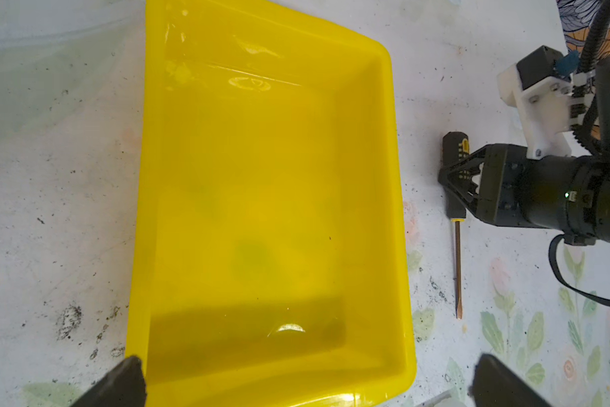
Operator: How far ahead of the fingertips is the screwdriver, measured along the gripper's pointing direction in millimeters?
Robot: 293
Operator: To grab the thin shaft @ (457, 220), do I steer left or right?
Robot: right
Operator: how much left or right till im lined up with the screwdriver
(in millimeters)
Robot: right: 155
Operator: Would a 400mm advance of the TCP along its approach vector fall short of the thin shaft? Return a boolean.
Robot: False
